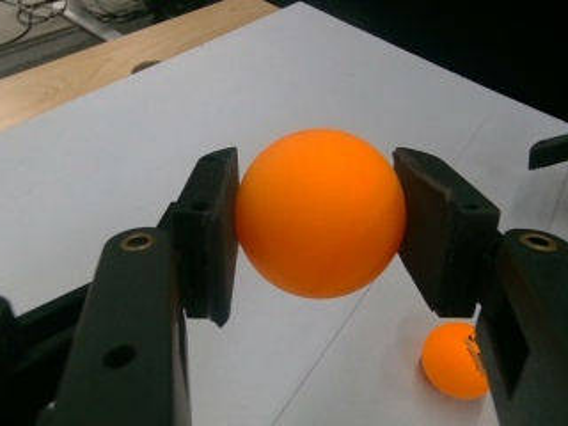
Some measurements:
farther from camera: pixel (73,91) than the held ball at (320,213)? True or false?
true
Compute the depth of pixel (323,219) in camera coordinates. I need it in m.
0.093m
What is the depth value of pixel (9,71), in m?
1.445m
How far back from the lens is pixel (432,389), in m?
0.220m
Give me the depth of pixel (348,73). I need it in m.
0.445m
